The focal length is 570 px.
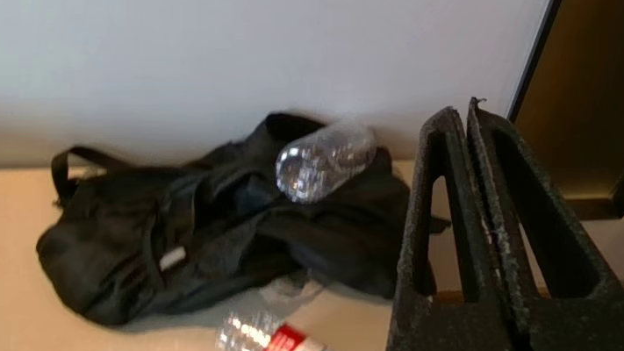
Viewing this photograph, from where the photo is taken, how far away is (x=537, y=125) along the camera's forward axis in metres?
0.836

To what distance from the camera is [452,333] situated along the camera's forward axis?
77 mm

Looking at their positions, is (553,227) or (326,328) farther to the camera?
(326,328)

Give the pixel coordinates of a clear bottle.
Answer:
(323,161)

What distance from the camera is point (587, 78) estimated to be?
744mm

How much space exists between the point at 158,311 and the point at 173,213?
0.406ft

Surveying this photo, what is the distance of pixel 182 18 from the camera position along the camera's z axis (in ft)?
2.126

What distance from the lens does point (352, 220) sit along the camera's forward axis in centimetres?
66.4

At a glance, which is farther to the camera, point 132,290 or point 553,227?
point 132,290

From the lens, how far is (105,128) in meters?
0.824

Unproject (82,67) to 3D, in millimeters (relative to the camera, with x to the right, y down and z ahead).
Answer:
(-272, -132, 717)

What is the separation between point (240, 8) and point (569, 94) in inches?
18.74

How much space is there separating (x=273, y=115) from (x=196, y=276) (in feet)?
0.738

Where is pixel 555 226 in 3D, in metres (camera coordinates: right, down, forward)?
(0.042, 0.009, 0.094)

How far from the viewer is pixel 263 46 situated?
682mm

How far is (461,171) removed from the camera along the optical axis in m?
0.103

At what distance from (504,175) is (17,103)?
31.18 inches
